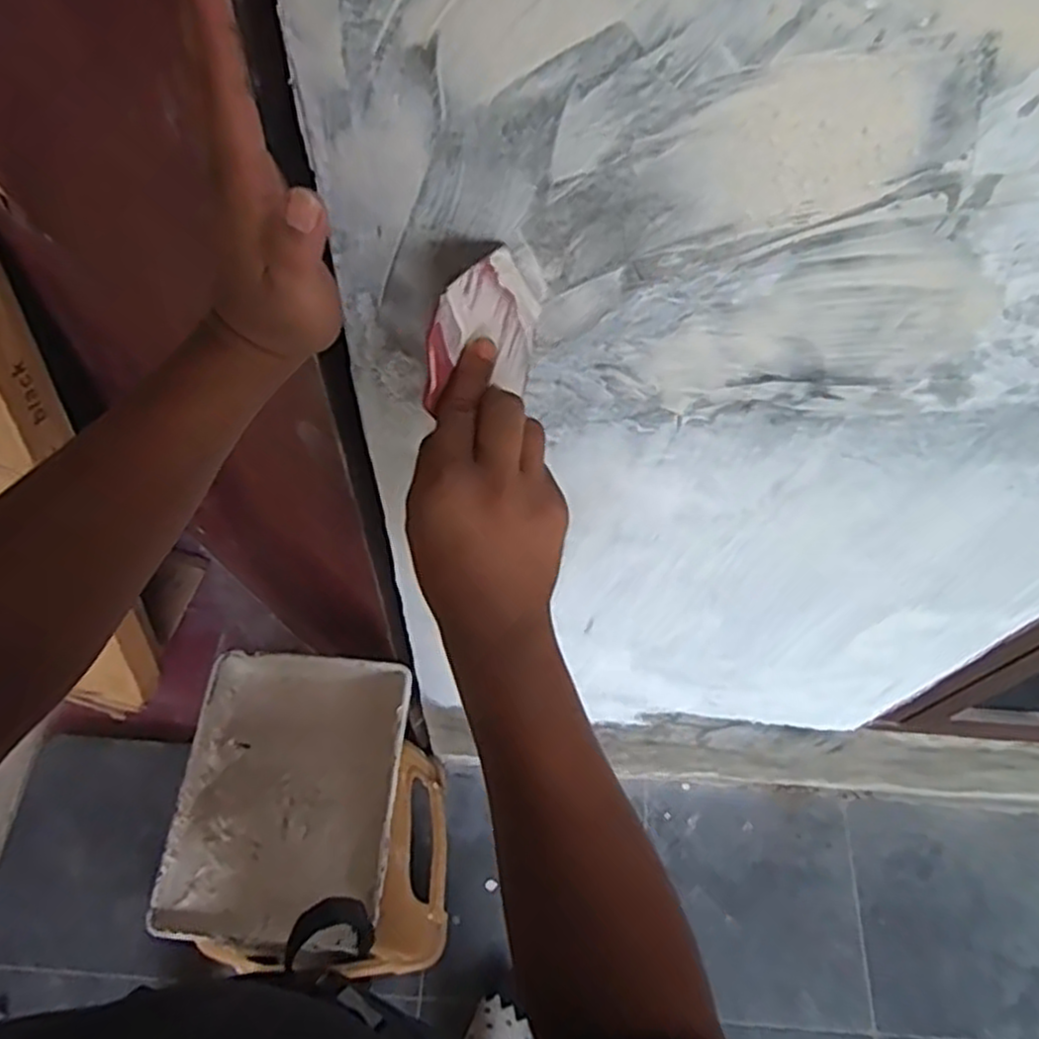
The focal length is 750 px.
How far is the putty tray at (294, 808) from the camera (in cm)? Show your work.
Endpoints: (312, 656), (253, 957)
Real span: about 40.8 cm
Span in pixels = sqrt((312 - 253)^2 + (957 - 656)^2) = 307 px
Distance = focal length * real span / span in pixels = 750 * 40.8 / 307 = 99.7 cm
